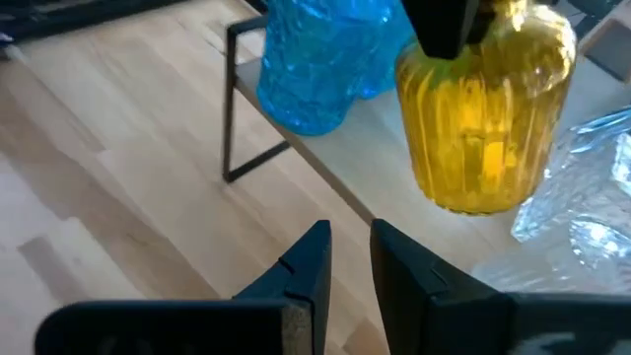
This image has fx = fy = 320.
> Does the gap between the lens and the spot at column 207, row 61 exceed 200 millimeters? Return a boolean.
true
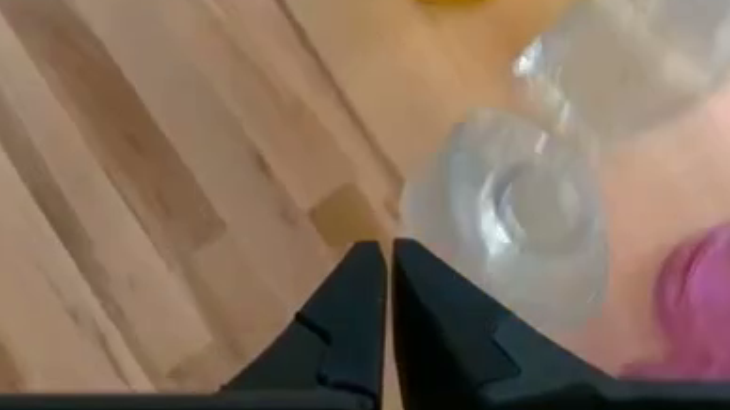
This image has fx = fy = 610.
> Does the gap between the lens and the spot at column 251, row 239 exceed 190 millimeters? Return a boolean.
true
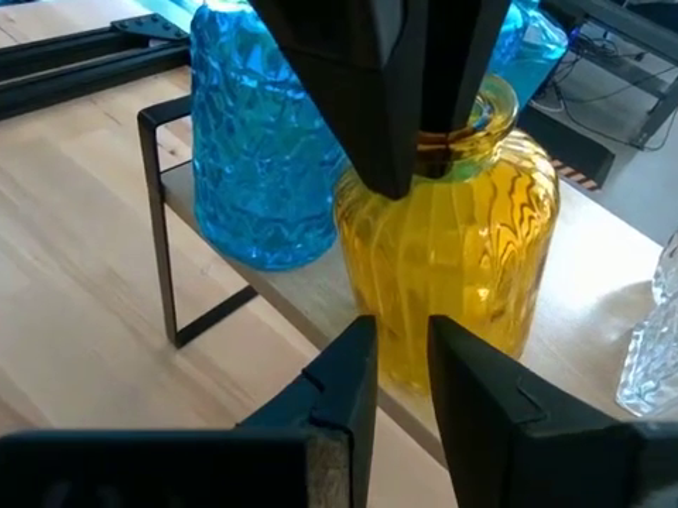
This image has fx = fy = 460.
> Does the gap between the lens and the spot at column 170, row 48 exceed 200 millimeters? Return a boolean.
true
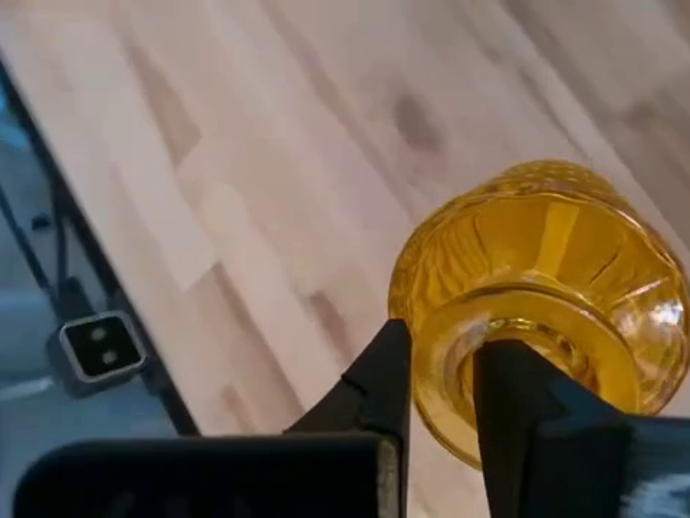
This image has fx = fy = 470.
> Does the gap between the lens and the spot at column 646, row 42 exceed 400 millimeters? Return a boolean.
false
